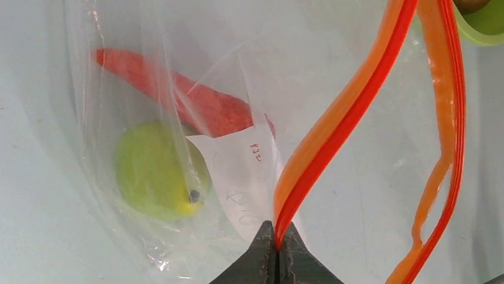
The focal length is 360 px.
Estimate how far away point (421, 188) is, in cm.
40.7
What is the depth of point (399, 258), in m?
0.410
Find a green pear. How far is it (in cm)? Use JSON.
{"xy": [165, 187], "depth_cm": 29.1}
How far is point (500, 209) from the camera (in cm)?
46.9
